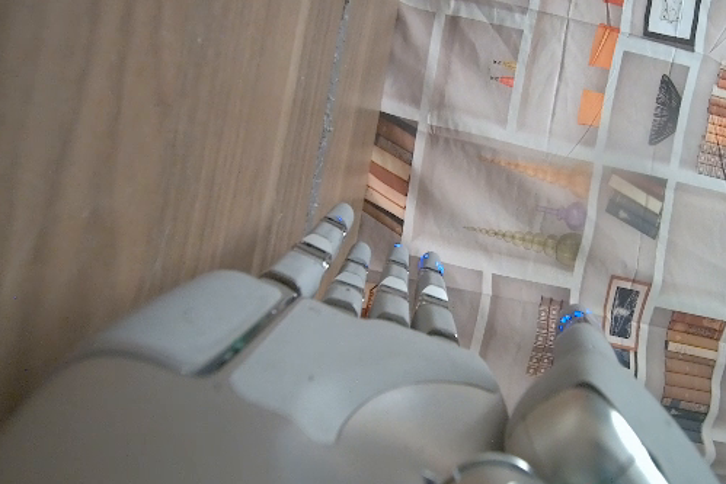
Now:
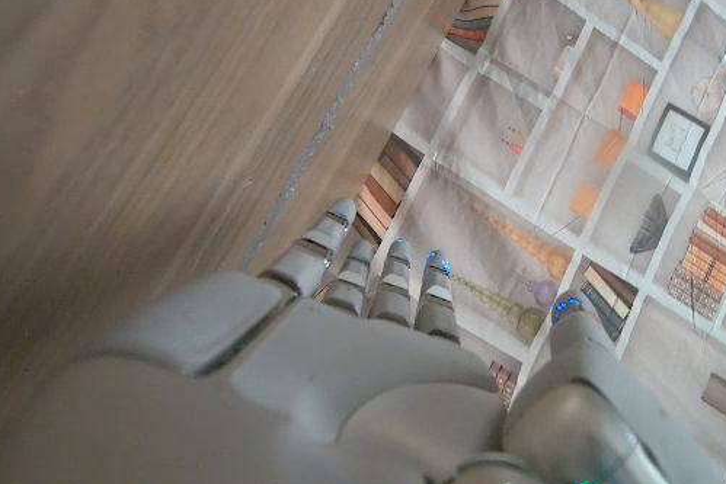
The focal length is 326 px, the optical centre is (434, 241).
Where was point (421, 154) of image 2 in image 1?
[414, 123]
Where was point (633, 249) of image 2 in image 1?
[652, 141]
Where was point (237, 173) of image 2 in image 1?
[269, 210]
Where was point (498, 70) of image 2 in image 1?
[465, 4]
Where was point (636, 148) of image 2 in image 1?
[631, 35]
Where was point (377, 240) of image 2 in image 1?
[398, 221]
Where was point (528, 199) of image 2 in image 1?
[534, 129]
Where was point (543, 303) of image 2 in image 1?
[575, 225]
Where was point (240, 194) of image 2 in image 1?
[277, 228]
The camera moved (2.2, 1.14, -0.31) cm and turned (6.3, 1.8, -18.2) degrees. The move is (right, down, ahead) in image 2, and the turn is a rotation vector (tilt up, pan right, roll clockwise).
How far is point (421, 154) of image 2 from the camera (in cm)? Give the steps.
Match in image 1: (414, 123)
Lens distortion: small, but non-square pixels can throw off triangulation
Depth by eye ≈ 56.2 cm
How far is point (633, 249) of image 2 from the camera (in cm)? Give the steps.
Match in image 1: (652, 141)
Lens distortion: small, but non-square pixels can throw off triangulation
Depth by eye ≈ 59.0 cm
